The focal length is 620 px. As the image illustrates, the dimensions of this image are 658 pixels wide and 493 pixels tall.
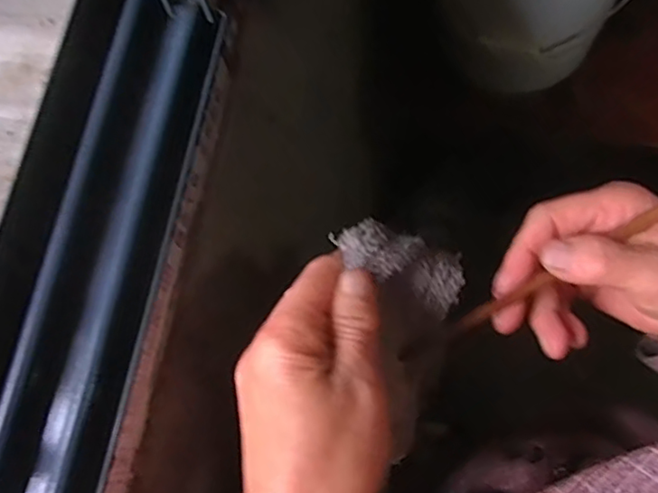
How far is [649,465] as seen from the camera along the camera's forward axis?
0.825 feet

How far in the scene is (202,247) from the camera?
356 millimetres

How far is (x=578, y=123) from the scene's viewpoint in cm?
80.3

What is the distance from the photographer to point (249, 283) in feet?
1.469

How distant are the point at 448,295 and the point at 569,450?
0.206m

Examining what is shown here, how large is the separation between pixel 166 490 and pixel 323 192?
368 millimetres

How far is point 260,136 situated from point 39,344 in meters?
0.197

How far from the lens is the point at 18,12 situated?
376 mm

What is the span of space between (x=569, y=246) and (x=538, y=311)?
41mm

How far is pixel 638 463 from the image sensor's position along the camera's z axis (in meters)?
0.255

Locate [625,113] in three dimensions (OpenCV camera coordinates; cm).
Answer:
(38.6, -17.3, 78.3)

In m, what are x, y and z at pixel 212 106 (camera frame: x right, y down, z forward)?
(-0.059, -0.073, 0.340)

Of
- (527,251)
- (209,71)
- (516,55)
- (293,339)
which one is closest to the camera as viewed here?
(293,339)

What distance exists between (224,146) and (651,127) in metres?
0.635

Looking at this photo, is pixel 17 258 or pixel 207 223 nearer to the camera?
pixel 17 258

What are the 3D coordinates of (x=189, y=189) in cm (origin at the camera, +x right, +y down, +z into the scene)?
(-6.9, -2.8, 32.6)

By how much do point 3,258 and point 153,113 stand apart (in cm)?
9.9

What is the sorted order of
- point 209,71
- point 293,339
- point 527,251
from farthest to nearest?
1. point 209,71
2. point 527,251
3. point 293,339

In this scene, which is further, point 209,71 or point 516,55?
point 516,55

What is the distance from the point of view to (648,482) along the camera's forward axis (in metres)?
0.247

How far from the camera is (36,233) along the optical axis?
30.3 centimetres

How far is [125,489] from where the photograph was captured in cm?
29.5

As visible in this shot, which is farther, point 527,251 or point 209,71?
point 209,71
